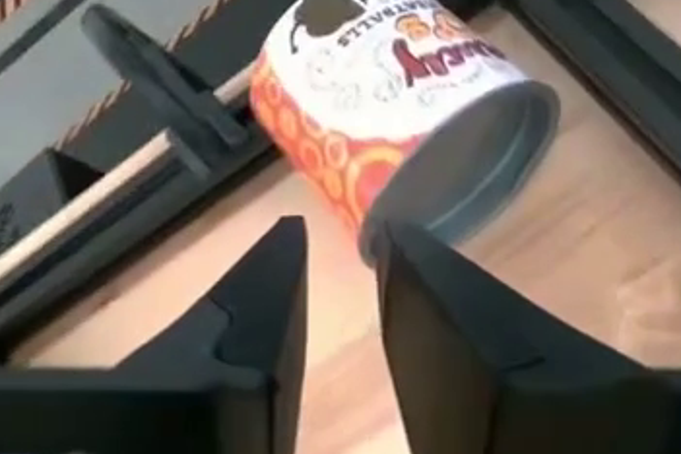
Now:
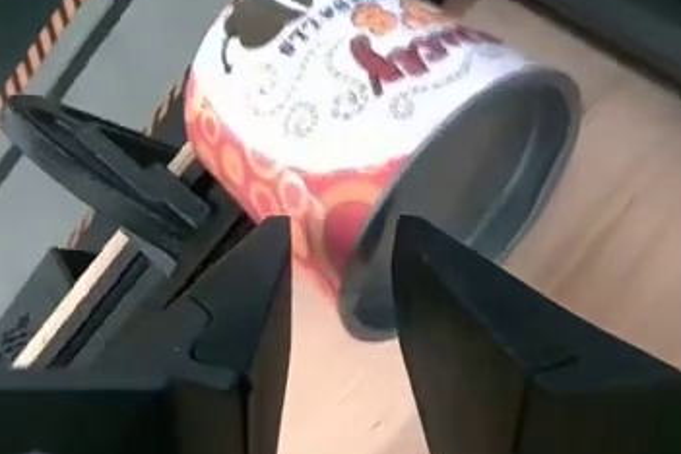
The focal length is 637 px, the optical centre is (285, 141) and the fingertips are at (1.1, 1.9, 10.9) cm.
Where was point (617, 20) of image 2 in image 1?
[601, 65]
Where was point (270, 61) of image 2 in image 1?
[329, 48]
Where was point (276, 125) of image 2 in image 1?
[328, 98]
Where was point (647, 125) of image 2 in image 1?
[602, 147]
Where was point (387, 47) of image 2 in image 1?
[420, 51]
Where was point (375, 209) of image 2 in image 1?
[397, 169]
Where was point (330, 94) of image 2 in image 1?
[373, 80]
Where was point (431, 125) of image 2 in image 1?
[447, 113]
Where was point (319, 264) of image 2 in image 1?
[347, 203]
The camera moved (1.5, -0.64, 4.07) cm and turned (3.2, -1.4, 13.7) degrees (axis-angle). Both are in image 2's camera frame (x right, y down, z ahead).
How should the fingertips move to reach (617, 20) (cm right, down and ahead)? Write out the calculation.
In image 1: (601, 65)
Lens distortion: small
With the camera's turn undone = (601, 65) rotated by (-3.2, 1.4, -13.7) degrees = (595, 25)
Parallax in x = 595 - 617 = -22 px
Pixels from centre = 595 - 285 = 310 px
Depth = (focal length * move right - pixels from centre * move ahead) / parallax = (637 * 1.5 - 310 * 4.07) / (-22) = (955.5 - 1261.7) / (-22) = -306.2 / (-22) = 13.9 cm
Right of the camera = (x - centre x) * depth / focal length = (617 - 285) * 13.9 / 637 = 7.2 cm
Down from the camera = (y - centre y) * depth / focal length = (20 - 141) * 13.9 / 637 = -2.6 cm
From the fingertips = (right, down, depth) - fingertips = (7.2, -2.6, 13.9) - (1.1, 1.9, 10.9) = (6.1, -4.5, 3.0) cm
Between the fingers? no
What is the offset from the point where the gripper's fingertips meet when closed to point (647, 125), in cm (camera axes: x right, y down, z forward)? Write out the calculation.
In image 1: (602, 147)
Lens distortion: small
With the camera's turn undone = (602, 147) rotated by (-3.2, 1.4, -13.7) degrees = (618, 105)
Parallax in x = 618 - 647 = -29 px
Pixels from centre = 618 - 285 = 333 px
Depth = (focal length * move right - pixels from centre * move ahead) / parallax = (637 * 1.5 - 333 * 4.07) / (-29) = (955.5 - 1355.31) / (-29) = -399.81 / (-29) = 13.8 cm
Right of the camera = (x - centre x) * depth / focal length = (647 - 285) * 13.8 / 637 = 7.8 cm
Down from the camera = (y - centre y) * depth / focal length = (125 - 141) * 13.8 / 637 = -0.3 cm
From the fingertips = (right, down, depth) - fingertips = (7.8, -0.3, 13.8) - (1.1, 1.9, 10.9) = (6.7, -2.2, 2.9) cm
Between the fingers? no
